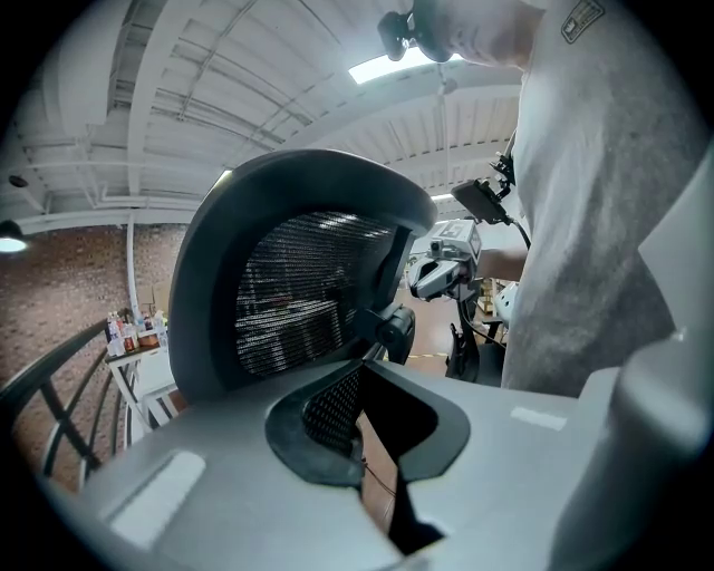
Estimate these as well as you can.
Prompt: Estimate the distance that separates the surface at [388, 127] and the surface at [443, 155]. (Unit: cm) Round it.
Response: About 112 centimeters

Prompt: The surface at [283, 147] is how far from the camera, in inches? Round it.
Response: About 70 inches

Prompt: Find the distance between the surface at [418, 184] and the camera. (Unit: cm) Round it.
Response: About 350 centimeters

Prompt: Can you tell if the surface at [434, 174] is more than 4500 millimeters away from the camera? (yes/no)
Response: No

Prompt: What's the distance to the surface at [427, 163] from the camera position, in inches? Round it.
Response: About 93 inches

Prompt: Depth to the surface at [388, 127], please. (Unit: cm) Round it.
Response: About 172 centimeters

